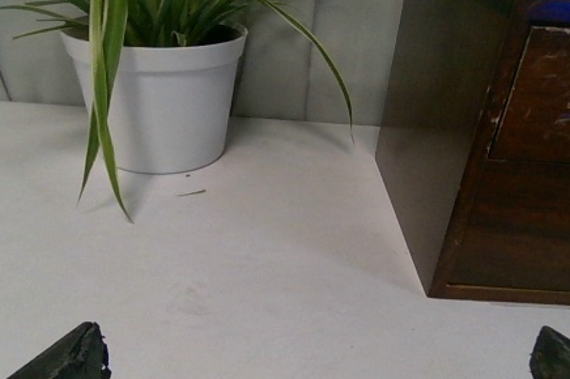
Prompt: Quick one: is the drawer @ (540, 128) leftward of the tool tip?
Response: No

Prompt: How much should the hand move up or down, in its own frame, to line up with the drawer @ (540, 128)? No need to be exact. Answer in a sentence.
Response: The gripper's vertical error to the drawer @ (540, 128), expressed in its own frame, is 1in down.

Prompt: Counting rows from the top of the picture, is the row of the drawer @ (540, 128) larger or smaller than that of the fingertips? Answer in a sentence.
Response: The row number is smaller for the drawer @ (540, 128).

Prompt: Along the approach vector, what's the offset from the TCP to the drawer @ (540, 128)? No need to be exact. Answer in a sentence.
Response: For the fingertips to be even with the drawer @ (540, 128), the arm must advance 9in.

